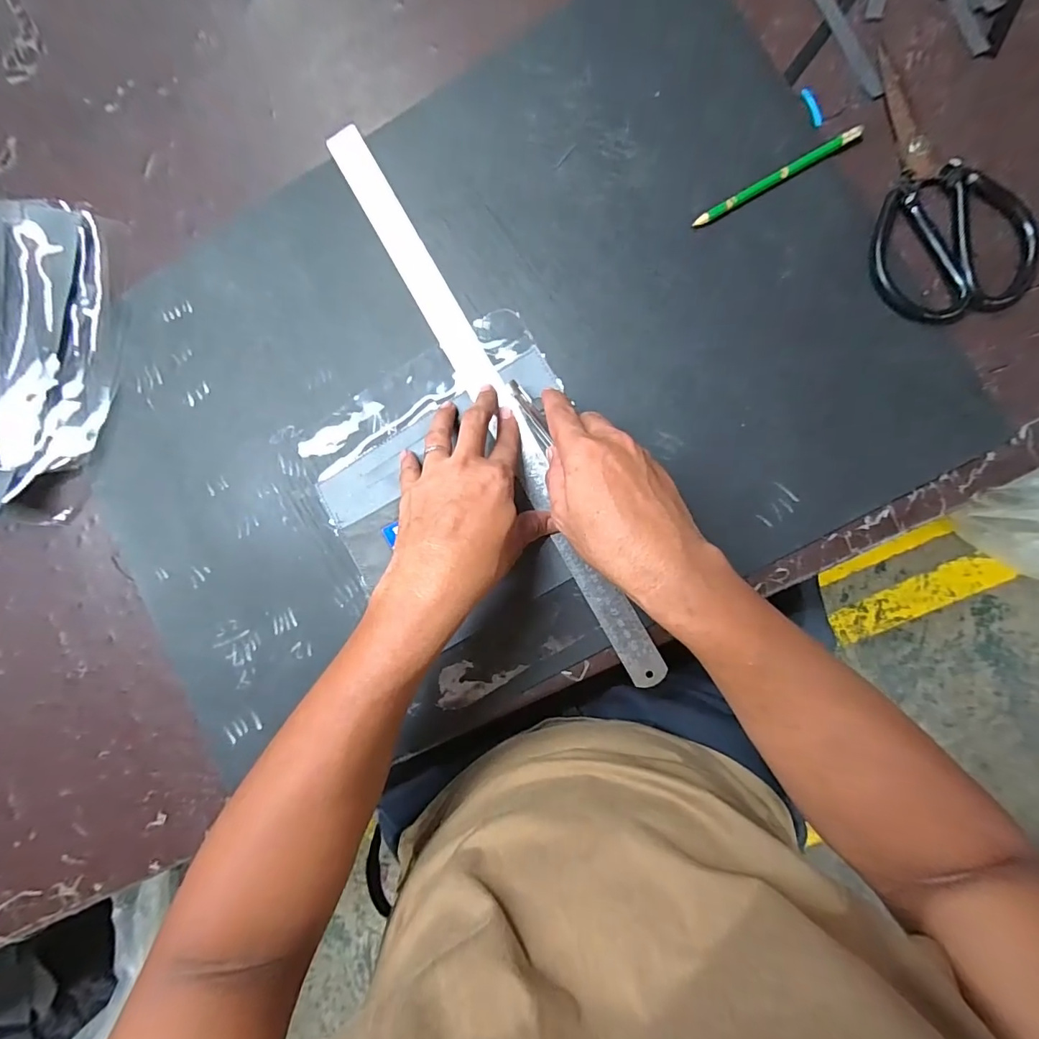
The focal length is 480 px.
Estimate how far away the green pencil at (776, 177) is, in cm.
37.1
